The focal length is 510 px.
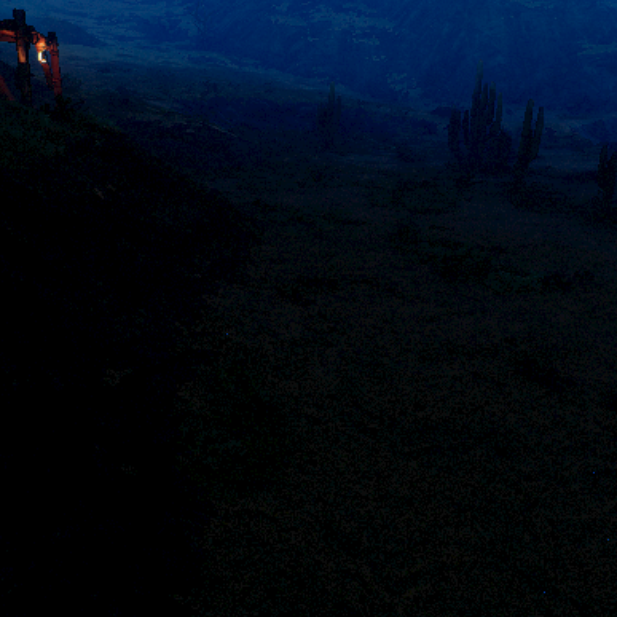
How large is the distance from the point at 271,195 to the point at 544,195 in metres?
10.6

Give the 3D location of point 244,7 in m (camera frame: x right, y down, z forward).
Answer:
(-9.66, -45.16, 71.88)

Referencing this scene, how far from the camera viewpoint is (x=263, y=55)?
63.8 meters

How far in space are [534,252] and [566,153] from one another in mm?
26744

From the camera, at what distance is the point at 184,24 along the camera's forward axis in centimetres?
7281

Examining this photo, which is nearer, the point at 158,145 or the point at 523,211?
the point at 523,211

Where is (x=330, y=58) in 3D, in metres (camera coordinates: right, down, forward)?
(2.73, -31.13, 60.15)

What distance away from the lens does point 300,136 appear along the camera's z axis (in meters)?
35.8

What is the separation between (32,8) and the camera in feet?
216

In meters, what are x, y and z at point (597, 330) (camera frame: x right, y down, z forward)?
(4.44, 0.33, 7.84)

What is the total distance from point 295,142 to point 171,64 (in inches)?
1086

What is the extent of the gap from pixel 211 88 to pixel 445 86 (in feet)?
95.4

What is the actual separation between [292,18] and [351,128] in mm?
40762

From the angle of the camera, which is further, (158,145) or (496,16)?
(496,16)

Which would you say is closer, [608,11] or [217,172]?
[217,172]

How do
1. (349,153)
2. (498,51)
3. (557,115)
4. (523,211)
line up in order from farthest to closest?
(498,51) → (557,115) → (349,153) → (523,211)

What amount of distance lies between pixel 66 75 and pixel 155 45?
1780 inches

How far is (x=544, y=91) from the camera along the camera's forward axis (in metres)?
50.8

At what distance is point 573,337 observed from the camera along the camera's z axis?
7.56 metres

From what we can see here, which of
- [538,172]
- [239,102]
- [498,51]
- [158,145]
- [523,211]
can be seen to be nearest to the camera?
[523,211]

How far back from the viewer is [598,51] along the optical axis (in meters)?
50.5

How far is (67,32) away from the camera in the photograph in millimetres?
55259

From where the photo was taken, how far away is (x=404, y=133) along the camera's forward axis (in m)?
39.1
